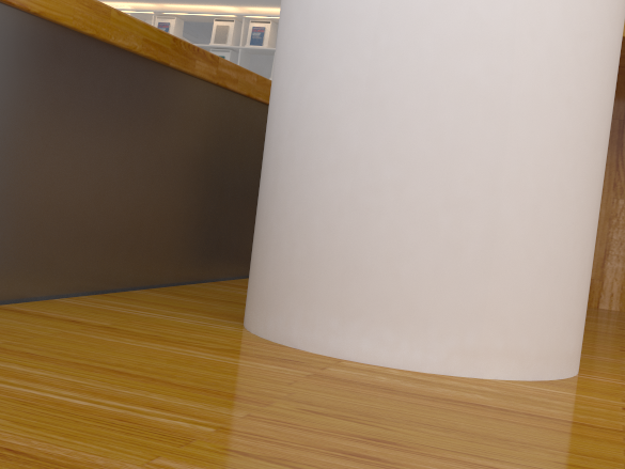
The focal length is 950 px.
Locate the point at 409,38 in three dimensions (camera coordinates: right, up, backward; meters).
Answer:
(0.10, 0.21, -1.04)

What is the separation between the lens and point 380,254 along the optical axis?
1.05 metres

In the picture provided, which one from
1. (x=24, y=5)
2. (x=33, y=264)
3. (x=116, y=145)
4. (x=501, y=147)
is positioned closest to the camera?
(x=501, y=147)

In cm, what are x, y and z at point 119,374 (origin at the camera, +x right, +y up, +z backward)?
(-17, -12, -82)

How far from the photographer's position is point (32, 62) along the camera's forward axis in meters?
1.16

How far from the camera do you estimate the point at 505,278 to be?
3.45 ft

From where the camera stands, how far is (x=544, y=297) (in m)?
1.08

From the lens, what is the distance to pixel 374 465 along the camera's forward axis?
0.64 m

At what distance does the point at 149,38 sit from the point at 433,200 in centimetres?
60

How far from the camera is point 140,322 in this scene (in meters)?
1.15

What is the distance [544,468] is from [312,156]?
1.66 ft

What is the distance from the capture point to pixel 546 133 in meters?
1.06

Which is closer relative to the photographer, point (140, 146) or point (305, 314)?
point (305, 314)

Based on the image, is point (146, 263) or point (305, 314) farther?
point (146, 263)

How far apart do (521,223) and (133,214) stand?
65 centimetres

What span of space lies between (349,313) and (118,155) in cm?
51

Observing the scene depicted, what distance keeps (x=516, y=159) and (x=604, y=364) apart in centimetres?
39

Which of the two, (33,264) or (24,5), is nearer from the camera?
(24,5)

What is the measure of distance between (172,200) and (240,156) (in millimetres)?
302

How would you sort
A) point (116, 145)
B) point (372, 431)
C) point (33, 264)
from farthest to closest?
1. point (116, 145)
2. point (33, 264)
3. point (372, 431)

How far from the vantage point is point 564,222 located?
3.56 ft

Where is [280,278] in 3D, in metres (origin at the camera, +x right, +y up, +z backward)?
(-0.04, -0.05, -1.12)

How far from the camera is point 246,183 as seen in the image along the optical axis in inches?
75.0
